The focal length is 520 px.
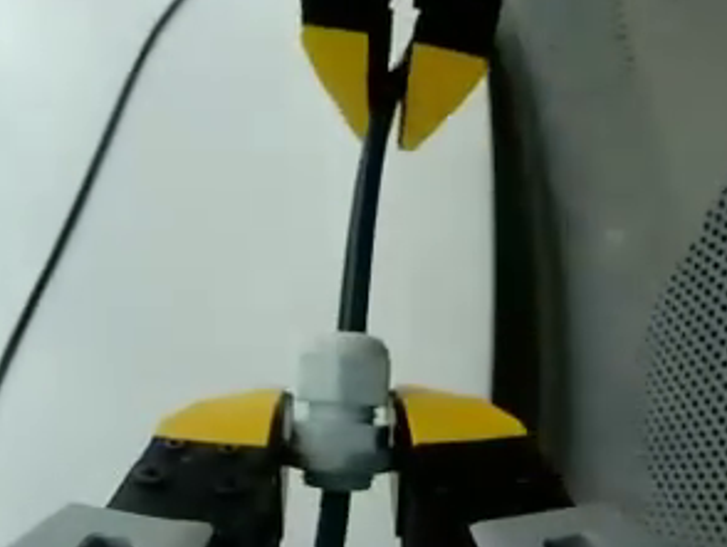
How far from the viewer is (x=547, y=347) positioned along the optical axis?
204mm

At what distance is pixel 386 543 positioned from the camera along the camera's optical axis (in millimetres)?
192

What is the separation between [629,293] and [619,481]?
0.076 meters

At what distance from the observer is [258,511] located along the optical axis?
71mm

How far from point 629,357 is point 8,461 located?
334 millimetres

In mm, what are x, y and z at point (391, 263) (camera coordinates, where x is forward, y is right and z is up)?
(232, 13, 4)

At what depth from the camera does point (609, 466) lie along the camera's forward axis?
180 millimetres

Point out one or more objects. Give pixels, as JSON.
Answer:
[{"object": "black cable", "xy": [369, 223]}, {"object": "small white cable gland", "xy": [344, 399]}]

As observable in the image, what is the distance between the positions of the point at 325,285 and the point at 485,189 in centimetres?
8.5

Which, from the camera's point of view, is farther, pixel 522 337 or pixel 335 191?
pixel 335 191

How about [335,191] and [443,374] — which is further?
[335,191]

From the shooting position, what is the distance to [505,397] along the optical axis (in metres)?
0.205

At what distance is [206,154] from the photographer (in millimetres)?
287

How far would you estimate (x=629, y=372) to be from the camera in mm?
186

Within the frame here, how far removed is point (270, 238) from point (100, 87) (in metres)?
0.217

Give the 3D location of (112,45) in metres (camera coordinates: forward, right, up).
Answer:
(0.364, -0.208, 0.179)

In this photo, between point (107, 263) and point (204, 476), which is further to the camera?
point (107, 263)

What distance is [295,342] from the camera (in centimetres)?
23.3
